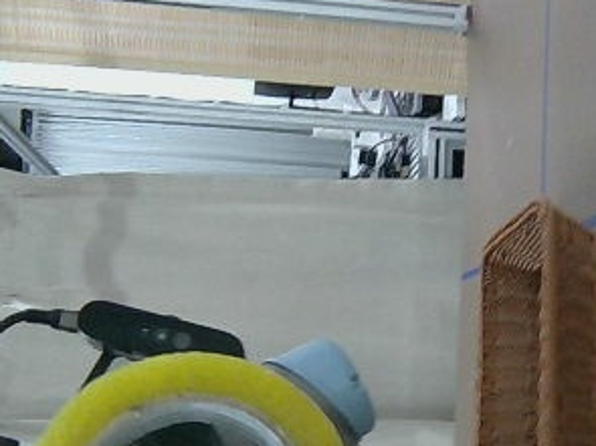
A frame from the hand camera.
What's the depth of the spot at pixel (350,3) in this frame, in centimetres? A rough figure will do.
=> 139cm
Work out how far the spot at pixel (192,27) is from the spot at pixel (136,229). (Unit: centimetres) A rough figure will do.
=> 40cm
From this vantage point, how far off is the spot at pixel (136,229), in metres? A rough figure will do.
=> 1.87m
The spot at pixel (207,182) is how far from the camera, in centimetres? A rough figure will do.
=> 188cm
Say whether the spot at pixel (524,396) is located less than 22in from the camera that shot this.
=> no
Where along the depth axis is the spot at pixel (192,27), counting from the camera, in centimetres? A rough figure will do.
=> 184cm
